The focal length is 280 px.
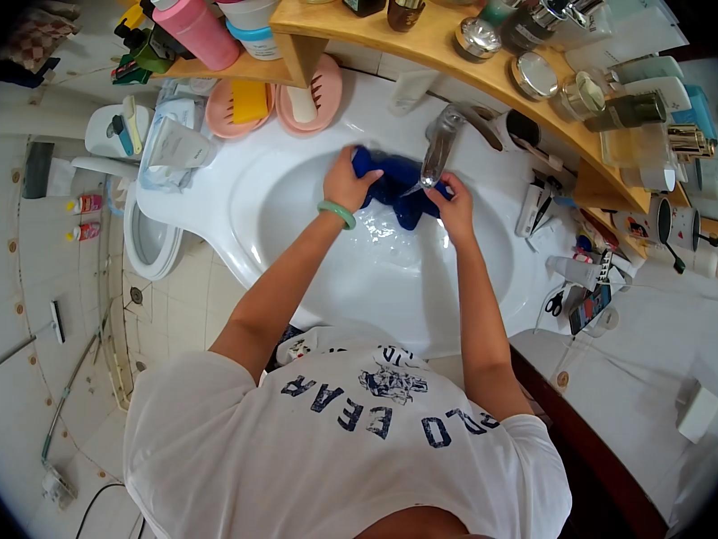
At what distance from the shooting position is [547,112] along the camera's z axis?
168mm

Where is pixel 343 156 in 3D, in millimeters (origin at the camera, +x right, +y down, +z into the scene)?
(-25, -185, 424)

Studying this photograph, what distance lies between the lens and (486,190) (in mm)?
509

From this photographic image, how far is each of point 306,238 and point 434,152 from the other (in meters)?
0.239

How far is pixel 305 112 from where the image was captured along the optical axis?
1.369 ft

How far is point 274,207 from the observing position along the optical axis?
1.657ft

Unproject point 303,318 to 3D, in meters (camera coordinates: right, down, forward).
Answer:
(-0.114, 0.102, 0.559)

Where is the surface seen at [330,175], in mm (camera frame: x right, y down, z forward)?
(-45, -151, 425)

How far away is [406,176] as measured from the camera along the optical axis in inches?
20.74

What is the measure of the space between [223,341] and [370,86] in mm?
489

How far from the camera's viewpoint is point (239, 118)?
0.403 metres

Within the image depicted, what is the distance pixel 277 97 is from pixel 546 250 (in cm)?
64.9

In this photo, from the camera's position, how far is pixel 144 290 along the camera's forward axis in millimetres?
1415

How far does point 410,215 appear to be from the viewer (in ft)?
2.060

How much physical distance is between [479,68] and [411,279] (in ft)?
1.748

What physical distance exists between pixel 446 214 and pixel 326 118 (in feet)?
0.854

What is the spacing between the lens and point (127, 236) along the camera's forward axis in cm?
89.8
